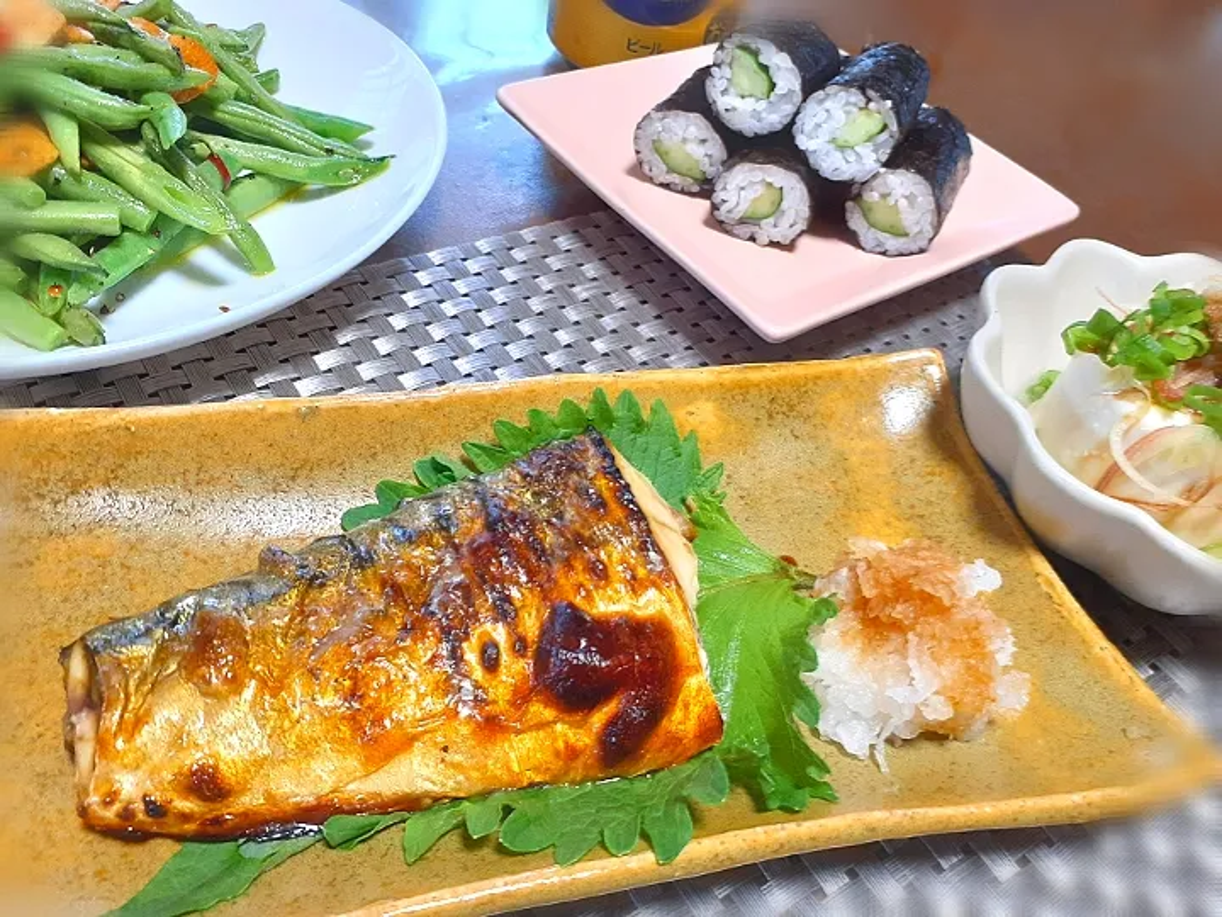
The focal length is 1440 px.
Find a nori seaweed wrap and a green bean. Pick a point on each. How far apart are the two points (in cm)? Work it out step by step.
Nori seaweed wrap: at (912, 187), depth: about 44.7 cm
Green bean: at (292, 162), depth: about 42.1 cm
Offset across the image: about 18.7 cm
Depth offset = 44.7 - 42.1 = 2.6 cm
Straight-line distance = sqrt(offset across the image^2 + depth offset^2) = sqrt(18.7^2 + 2.6^2) = 18.9 cm
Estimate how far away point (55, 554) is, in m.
0.327
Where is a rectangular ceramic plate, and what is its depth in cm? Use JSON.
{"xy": [742, 265], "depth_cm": 44.2}
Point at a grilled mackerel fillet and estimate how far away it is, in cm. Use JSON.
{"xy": [408, 661], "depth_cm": 30.0}
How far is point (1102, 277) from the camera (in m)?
0.406
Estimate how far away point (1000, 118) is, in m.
0.566
